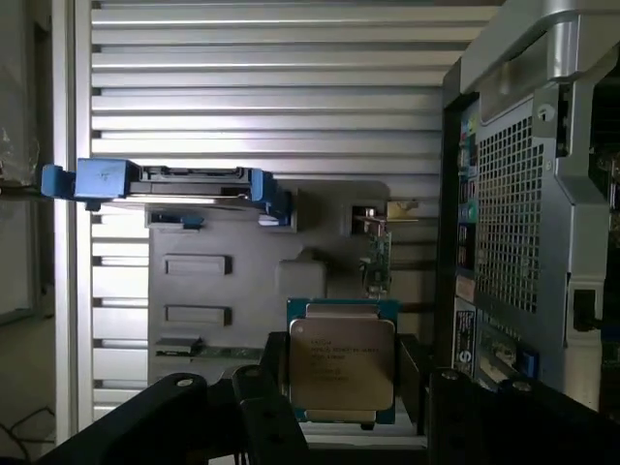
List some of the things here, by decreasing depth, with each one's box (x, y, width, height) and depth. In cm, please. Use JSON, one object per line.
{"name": "gray plastic panel", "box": [149, 181, 239, 201], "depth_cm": 34.8}
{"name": "silver computer case", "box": [461, 0, 159, 409], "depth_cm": 19.9}

